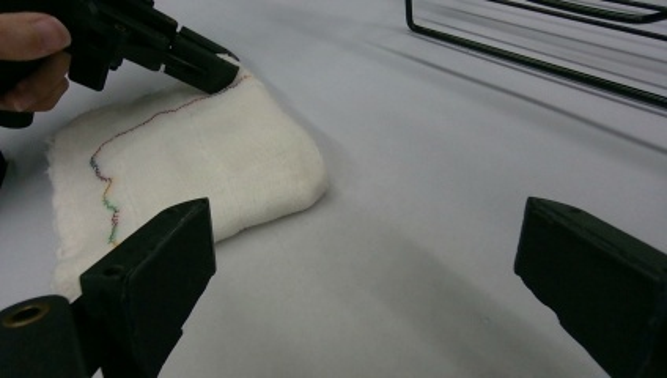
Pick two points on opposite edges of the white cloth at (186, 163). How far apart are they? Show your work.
Actual size ≈ 14.9 cm
Endpoints: (55, 215), (294, 122)
Size in the image = sqrt((294 - 55)^2 + (215 - 122)^2) = 256 px
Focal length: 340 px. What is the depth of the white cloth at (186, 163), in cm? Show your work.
Distance from the camera = focal length * actual size / size in the image = 340 * 14.9 / 256 = 19.8 cm
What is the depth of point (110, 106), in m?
0.25
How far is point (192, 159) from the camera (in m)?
0.20
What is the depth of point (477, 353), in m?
0.12
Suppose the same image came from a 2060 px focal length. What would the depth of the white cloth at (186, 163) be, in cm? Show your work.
Distance from the camera = focal length * actual size / size in the image = 2060 * 14.9 / 256 = 119.9 cm
